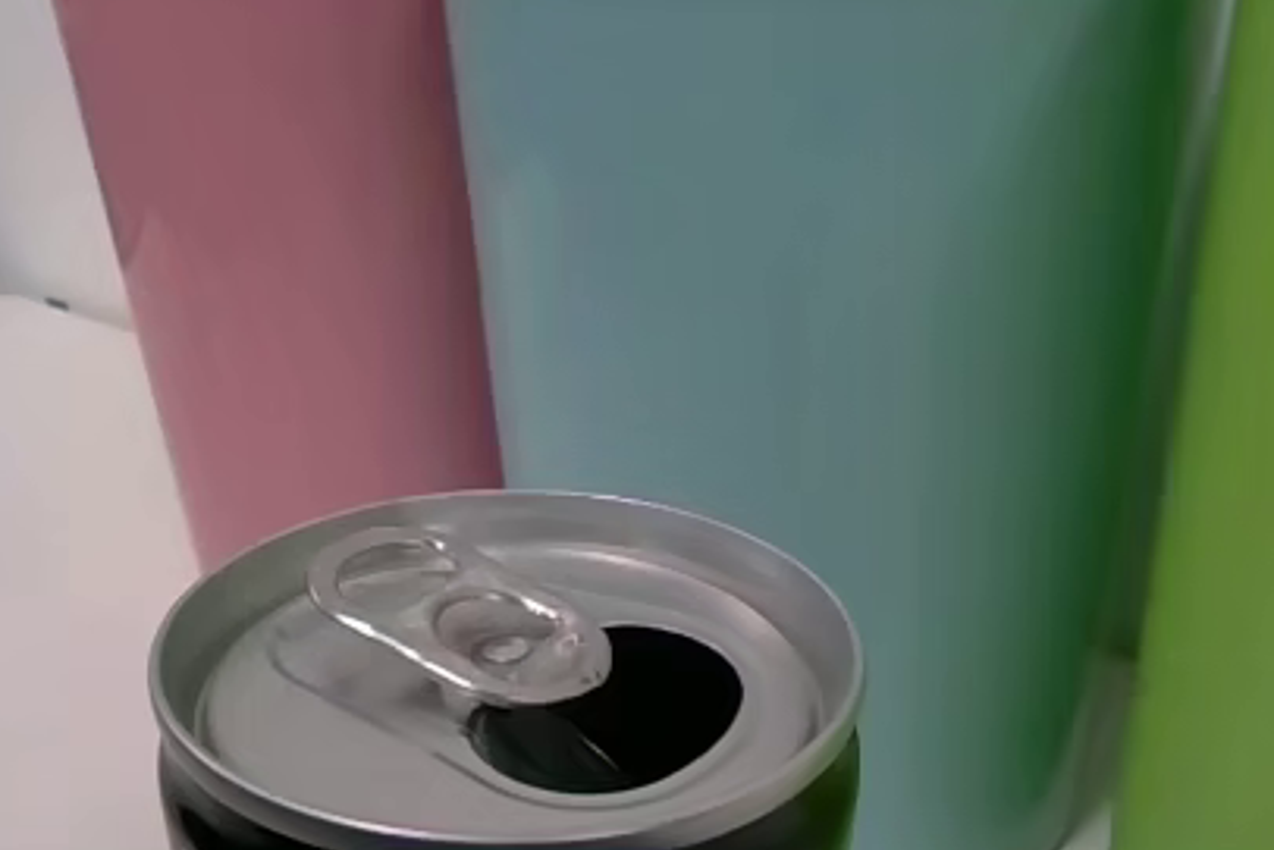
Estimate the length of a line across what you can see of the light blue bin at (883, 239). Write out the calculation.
Actual size ≈ 13.2 cm
Edge pixels: (503, 430), (1142, 381)
Size in the image = √((1142 − 503)² + (430 − 381)²) = 641 px
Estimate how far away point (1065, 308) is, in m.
0.220
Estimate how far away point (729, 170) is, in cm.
20.7
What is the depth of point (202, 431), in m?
0.369
